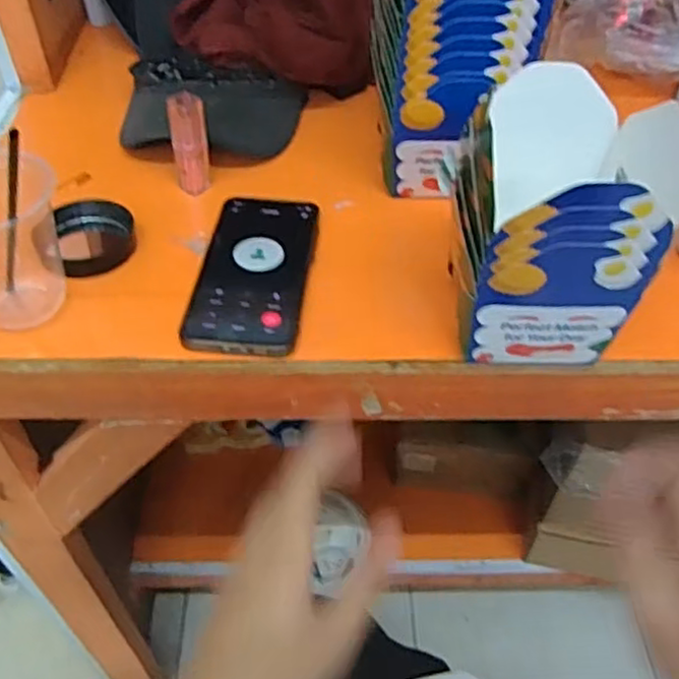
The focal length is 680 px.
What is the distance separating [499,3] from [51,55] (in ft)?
1.440

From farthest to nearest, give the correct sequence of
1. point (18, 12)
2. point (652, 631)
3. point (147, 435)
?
1. point (18, 12)
2. point (147, 435)
3. point (652, 631)

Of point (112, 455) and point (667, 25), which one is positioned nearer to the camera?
point (112, 455)

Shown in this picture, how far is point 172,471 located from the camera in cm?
111.6

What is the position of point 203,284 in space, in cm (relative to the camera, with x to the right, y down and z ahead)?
(-9.7, -4.0, 48.8)

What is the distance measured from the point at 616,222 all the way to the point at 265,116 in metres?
0.380

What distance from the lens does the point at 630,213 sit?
0.349m

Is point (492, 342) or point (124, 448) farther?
point (124, 448)

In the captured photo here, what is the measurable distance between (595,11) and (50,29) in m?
0.540

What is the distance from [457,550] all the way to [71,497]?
68.7cm

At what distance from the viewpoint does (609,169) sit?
43.9 cm

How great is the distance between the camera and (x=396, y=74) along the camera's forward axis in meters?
0.495

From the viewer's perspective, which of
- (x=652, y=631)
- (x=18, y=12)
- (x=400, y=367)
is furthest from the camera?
(x=18, y=12)

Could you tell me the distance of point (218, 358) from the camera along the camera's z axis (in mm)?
455

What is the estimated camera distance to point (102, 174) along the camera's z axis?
23.20 inches

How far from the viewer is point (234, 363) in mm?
456

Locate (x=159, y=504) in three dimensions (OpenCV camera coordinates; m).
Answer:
(-0.293, 0.268, 1.108)

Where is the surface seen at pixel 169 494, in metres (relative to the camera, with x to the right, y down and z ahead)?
(-0.278, 0.253, 1.115)

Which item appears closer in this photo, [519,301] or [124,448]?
[519,301]

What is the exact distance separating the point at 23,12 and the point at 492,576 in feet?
3.150

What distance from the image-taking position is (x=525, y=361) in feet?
1.496

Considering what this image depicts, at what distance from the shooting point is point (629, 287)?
0.396m

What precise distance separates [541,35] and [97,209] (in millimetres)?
347
